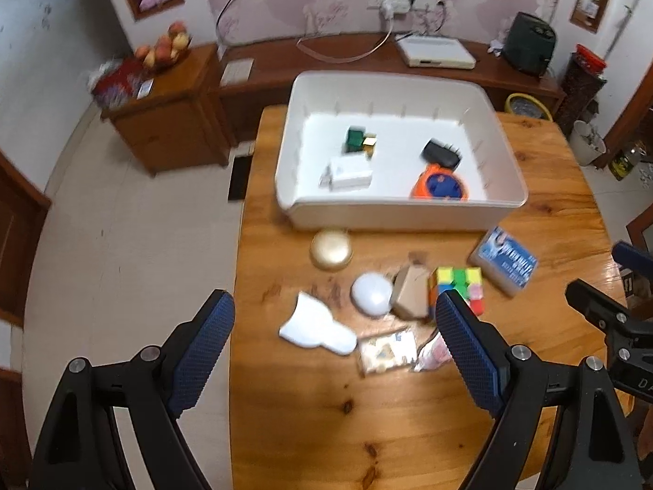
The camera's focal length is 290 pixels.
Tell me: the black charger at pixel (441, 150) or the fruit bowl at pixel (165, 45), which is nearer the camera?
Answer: The black charger is the nearer one.
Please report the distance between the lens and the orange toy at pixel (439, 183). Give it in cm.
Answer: I'd say 36.5 cm.
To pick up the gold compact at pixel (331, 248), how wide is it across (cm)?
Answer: Probably around 5.2 cm.
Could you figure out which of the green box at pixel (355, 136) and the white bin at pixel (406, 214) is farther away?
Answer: Looks like the green box.
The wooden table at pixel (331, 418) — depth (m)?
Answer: Approximately 0.262 m.
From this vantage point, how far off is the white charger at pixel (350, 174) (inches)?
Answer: Maybe 15.1 in.
